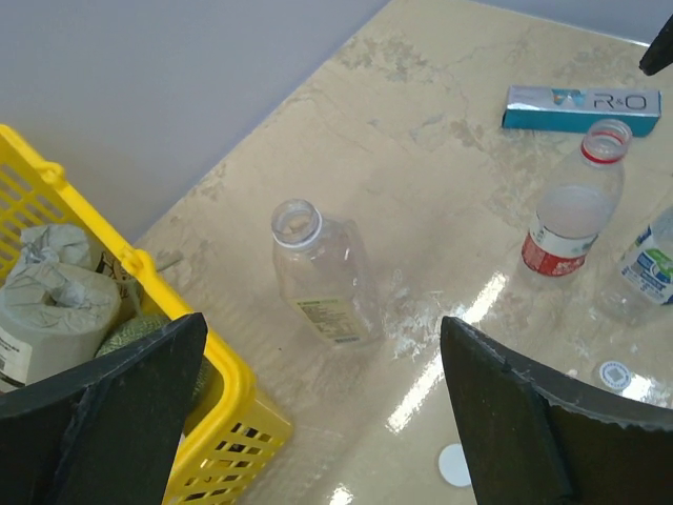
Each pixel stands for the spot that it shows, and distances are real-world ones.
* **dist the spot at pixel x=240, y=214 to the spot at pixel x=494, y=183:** 14.7 inches.
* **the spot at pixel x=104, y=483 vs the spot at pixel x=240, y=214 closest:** The spot at pixel x=104, y=483.
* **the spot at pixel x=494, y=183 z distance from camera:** 22.2 inches.
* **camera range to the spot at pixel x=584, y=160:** 12.4 inches.
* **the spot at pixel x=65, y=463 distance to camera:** 2.9 inches.
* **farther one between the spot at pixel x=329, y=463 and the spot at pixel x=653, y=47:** The spot at pixel x=329, y=463.
